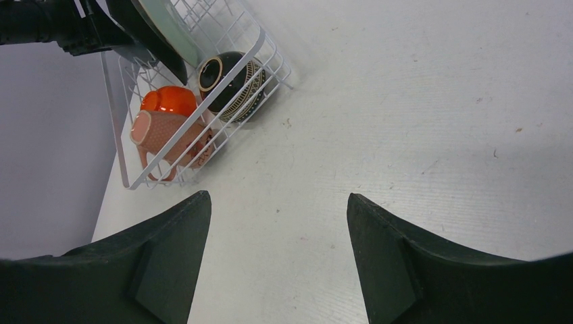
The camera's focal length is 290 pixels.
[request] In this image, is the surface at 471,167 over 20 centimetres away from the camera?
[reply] Yep.
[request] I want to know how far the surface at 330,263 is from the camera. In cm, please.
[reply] 34.0 centimetres.
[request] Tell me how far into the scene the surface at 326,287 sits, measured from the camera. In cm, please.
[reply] 33.6 centimetres.
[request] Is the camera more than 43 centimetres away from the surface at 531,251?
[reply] Nope.
